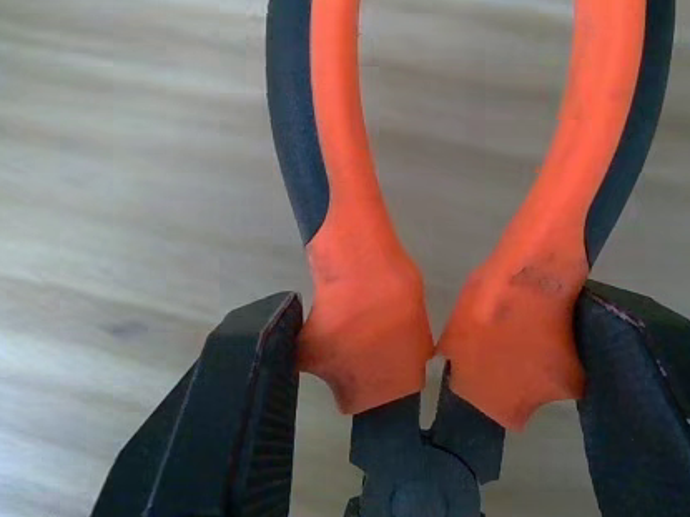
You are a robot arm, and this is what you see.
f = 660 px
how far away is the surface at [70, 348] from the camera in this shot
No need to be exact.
Approx. 16 centimeters
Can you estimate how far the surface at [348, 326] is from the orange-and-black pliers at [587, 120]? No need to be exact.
Approx. 4 centimeters
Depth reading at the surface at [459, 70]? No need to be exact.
Approx. 15 centimeters
